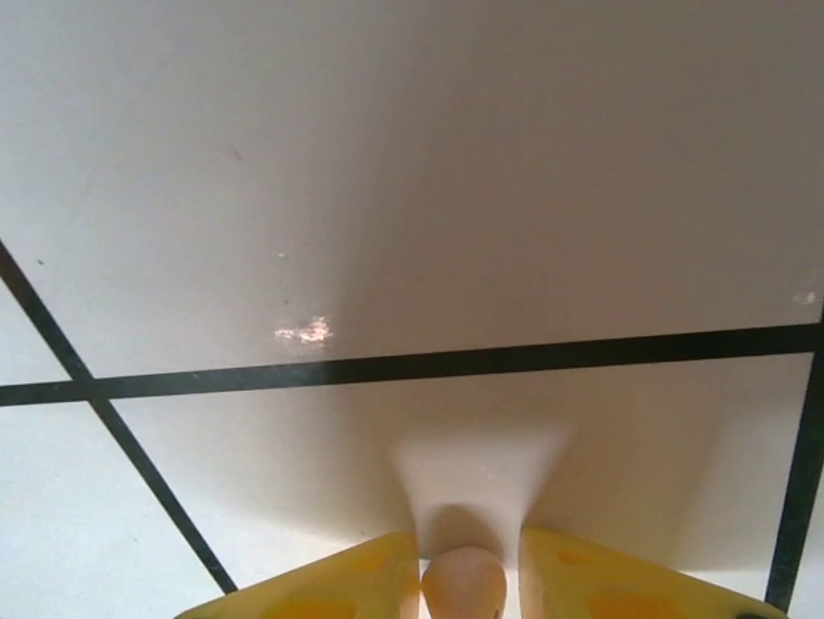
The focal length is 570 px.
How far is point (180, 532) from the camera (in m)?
0.102
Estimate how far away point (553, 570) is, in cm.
7.3
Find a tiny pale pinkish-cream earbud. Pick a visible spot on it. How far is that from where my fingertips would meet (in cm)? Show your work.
Where the fingertips would meet: at (467, 560), depth ≈ 9.3 cm
Tiny pale pinkish-cream earbud: at (462, 580), depth ≈ 8.9 cm
Forward = object depth - fingertip depth = 8.9 - 9.3 = -0.4 cm
Right of the fingertips ≈ -0.1 cm
Down from the fingertips ≈ 0.2 cm
Straight-line distance = sqrt(forward^2 + right^2 + down^2) = sqrt((-0.4)^2 + (-0.1)^2 + 0.2^2) = 0.5 cm
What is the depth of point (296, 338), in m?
0.072
